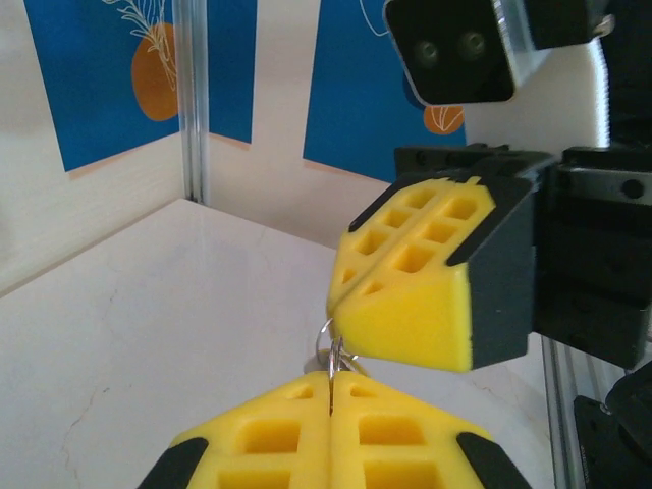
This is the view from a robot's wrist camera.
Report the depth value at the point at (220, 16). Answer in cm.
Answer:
~68.3 centimeters
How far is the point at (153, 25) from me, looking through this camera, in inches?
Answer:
~25.4 inches
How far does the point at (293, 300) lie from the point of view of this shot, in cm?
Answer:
~60.4 centimeters
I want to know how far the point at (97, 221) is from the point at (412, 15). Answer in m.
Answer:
~0.668 meters
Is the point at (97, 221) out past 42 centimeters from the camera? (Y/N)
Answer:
Y
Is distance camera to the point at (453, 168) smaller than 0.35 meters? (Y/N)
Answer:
Y
